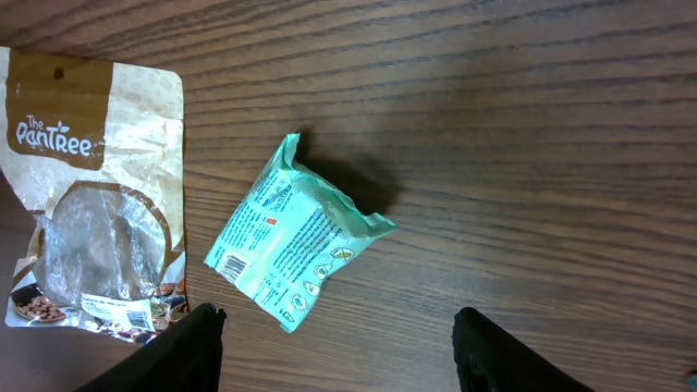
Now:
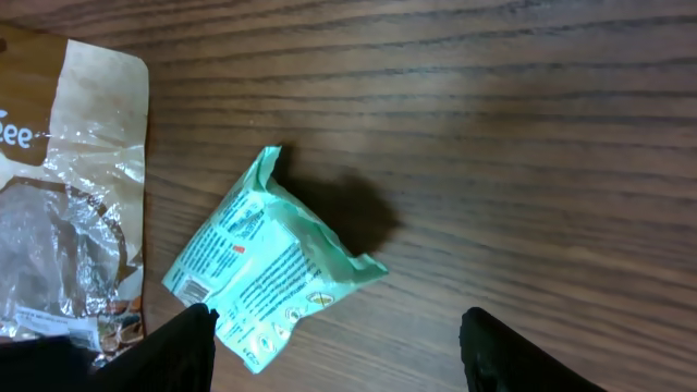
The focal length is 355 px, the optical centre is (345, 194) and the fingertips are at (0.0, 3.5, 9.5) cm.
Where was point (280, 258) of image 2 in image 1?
[307, 224]
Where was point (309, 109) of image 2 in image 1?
[320, 100]
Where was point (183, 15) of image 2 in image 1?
[209, 33]
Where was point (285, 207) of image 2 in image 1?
[308, 180]
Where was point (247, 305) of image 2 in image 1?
[281, 270]
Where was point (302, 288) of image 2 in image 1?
[327, 245]
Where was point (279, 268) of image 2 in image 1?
[306, 232]
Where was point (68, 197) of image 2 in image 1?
[121, 195]
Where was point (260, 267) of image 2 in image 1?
[290, 234]
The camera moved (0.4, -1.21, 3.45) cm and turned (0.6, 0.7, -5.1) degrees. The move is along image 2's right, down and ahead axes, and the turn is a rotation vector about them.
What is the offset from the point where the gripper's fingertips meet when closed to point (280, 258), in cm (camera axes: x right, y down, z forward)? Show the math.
In image 1: (307, 224)
Lens distortion: small
Corrected for the turn = (307, 224) rotated by (-0.6, -0.7, 5.1) degrees = (300, 224)
Parallax in y = 224 − 258 = -34 px
Pixels from centre = 224 − 194 = 30 px
Depth = (focal length × move down − pixels from centre × move ahead) / parallax = (355 × (-1.21) − 30 × 3.45) / (-34) = (-429.55 − 103.5) / (-34) = -533.05 / (-34) = 15.7 cm
Right of the camera = (x − centre x) × depth / focal length = (280 − 345) × 15.7 / 355 = -2.9 cm
Down from the camera = (y − centre y) × depth / focal length = (258 − 194) × 15.7 / 355 = 2.8 cm
Offset = (right, down, depth) − fingertips = (-2.9, 2.8, 15.7) − (0.0, 3.5, 9.5) = (-2.9, -0.7, 6.2) cm
Is that point where the fingertips would close? no
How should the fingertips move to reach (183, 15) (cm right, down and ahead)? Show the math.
In image 1: (209, 33)
Lens distortion: small
Corrected for the turn = (209, 33) rotated by (-0.6, -0.7, 5.1) degrees = (219, 25)
Parallax in x = 219 − 183 = 36 px
Pixels from centre = 219 − 345 = -126 px
Depth = (focal length × move right − pixels from centre × move ahead) / parallax = (355 × 0.4 − (-126) × 3.45) / 36 = (142 − (-434.7)) / 36 = 576.7 / 36 = 16.0 cm
Right of the camera ≈ -7.4 cm
Down from the camera ≈ -8.2 cm
Offset = (right, down, depth) − fingertips = (-7.4, -8.2, 16.0) − (0.0, 3.5, 9.5) = (-7.4, -11.7, 6.5) cm
Is that point where the fingertips would close? no
